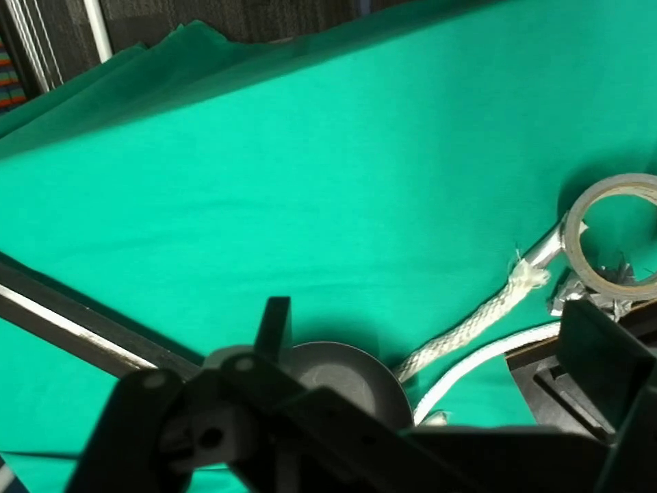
**Question:** what is distance of the bowl at (364, 376) to the camera
Use a full sentence.
**Answer:** In this image, the depth of the bowl at (364, 376) is roughly 514mm.

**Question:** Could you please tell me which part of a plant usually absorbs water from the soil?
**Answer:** The roots

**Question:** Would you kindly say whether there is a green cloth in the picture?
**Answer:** Yes, there is

**Question:** Give the 3D distance separating the bowl at (364, 376) and the point at (304, 311). Use a full sentence.
**Answer:** The distance of the bowl at (364, 376) from the point at (304, 311) is about 91mm.

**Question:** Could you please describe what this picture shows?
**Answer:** A green cloth is spread out with a braided rope, a white cord, a ring-shaped roll of tape and a dark round object on it, with black gripper parts in the foreground.

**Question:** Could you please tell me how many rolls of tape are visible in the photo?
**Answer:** One roll

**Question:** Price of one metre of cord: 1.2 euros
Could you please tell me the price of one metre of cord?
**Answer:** 1.2 euros

